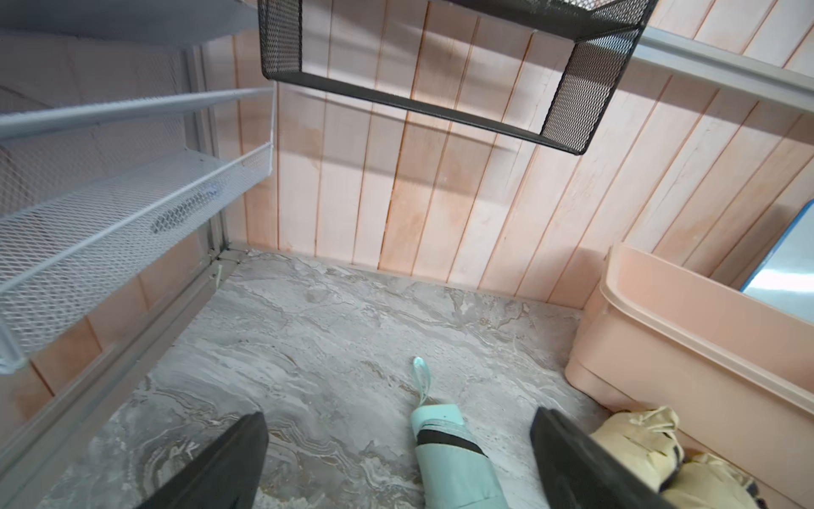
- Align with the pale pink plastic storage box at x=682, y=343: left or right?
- Measured against the claw, the pale pink plastic storage box at x=682, y=343 lies right.
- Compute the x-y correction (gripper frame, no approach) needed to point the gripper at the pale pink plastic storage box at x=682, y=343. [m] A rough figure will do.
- Aligning the claw with the pale pink plastic storage box at x=682, y=343 in the tool frame takes 0.27 metres right and 0.10 metres down.
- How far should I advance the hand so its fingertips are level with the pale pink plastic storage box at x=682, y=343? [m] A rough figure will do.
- The remaining forward travel before the fingers are even with the pale pink plastic storage box at x=682, y=343 is 0.15 metres.
